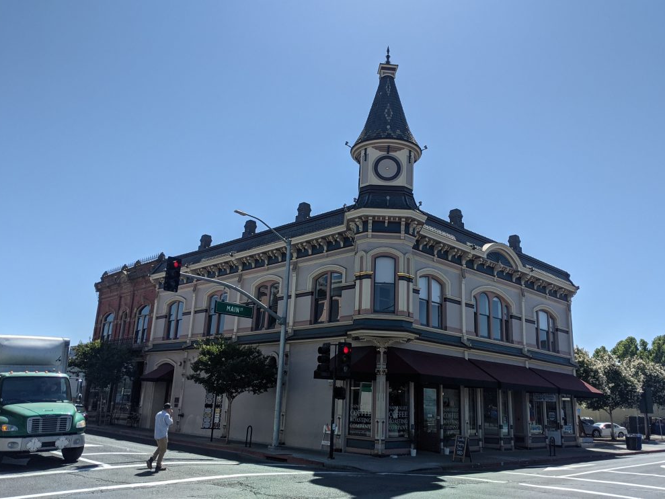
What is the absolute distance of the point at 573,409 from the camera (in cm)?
3061

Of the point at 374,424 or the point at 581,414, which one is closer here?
the point at 374,424

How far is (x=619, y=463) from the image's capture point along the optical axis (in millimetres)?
21686

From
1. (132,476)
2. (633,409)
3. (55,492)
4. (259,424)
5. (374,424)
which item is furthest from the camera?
(633,409)

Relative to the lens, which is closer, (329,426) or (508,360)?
(329,426)

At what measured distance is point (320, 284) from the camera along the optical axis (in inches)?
969

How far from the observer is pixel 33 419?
1409 cm

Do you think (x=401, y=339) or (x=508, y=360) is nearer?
(x=401, y=339)

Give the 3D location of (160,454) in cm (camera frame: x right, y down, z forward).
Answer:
(-444, 530, 1408)

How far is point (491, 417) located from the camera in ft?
83.6

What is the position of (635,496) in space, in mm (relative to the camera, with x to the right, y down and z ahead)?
(6974, 5682, 12484)

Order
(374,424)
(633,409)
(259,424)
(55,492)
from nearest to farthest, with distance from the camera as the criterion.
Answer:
(55,492) < (374,424) < (259,424) < (633,409)

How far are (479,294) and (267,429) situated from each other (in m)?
11.9

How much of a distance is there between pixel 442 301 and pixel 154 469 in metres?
14.3

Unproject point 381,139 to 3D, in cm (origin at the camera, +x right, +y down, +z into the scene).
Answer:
(217, -485, 2403)

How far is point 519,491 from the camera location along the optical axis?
12835 mm

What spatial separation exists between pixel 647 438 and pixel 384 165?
107 feet

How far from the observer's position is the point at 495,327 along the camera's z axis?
27.2m

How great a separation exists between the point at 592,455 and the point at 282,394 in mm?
14681

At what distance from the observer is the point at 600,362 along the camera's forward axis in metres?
38.9

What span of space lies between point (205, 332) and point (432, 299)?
517 inches

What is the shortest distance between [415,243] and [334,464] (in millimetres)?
9863

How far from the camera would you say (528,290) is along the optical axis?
29.6 meters
